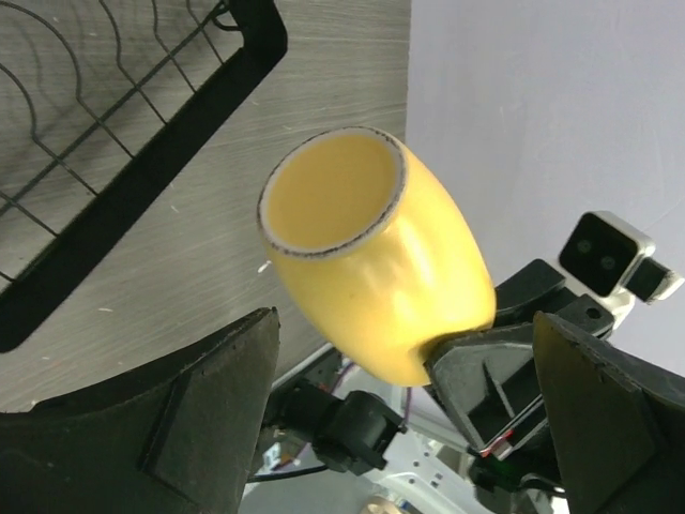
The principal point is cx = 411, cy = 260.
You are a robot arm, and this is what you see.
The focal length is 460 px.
**Estimate the yellow cup's position minus the fingertip point, component-wise along the camera axes x right, y down, z forward, in millimeters.**
[-11, -24, -5]

